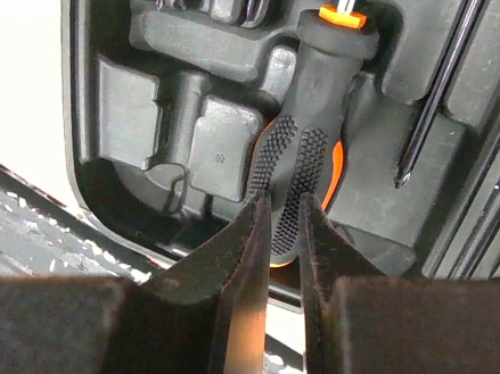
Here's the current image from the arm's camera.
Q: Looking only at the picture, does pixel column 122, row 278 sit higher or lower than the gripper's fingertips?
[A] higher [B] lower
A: [B]
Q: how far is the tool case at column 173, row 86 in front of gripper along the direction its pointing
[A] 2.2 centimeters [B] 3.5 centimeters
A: [B]
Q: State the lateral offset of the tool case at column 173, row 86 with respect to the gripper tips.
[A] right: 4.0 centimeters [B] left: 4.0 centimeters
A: [B]
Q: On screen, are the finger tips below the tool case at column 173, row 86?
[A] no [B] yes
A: [B]
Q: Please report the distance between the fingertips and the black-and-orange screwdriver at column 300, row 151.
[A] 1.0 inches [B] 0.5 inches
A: [A]
